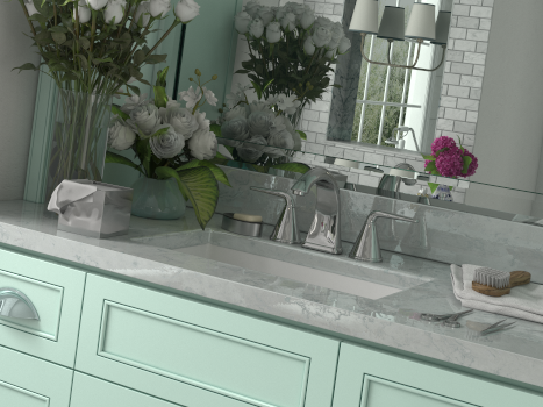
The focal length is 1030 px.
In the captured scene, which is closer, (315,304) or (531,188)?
(315,304)

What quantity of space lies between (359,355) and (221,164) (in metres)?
1.07

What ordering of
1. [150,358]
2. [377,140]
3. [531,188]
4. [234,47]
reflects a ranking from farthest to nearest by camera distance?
[234,47] → [377,140] → [531,188] → [150,358]

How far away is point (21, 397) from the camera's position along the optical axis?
7.61ft

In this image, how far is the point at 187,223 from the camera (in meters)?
2.64

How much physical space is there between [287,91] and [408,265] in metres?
0.61

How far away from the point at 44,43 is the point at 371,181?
888mm

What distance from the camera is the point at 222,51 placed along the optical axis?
2.86m

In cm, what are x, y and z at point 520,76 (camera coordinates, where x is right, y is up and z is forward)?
(60, 31, 246)

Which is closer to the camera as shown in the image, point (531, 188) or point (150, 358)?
point (150, 358)

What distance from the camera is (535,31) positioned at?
8.00 feet

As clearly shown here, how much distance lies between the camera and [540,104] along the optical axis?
8.02ft

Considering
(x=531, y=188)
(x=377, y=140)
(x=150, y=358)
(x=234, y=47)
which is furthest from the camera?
(x=234, y=47)

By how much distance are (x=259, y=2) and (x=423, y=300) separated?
1074 millimetres

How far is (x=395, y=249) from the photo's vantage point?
2.63 meters

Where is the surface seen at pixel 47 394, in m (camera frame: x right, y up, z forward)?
(-0.49, -0.41, 2.28)

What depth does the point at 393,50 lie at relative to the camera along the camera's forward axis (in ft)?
8.58

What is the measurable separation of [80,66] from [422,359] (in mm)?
1041

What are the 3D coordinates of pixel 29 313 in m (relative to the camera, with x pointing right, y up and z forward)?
(-0.53, -0.24, 2.28)

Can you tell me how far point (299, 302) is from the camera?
196cm

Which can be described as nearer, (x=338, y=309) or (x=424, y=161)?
(x=338, y=309)

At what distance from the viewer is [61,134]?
7.92ft

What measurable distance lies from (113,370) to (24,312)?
0.25m
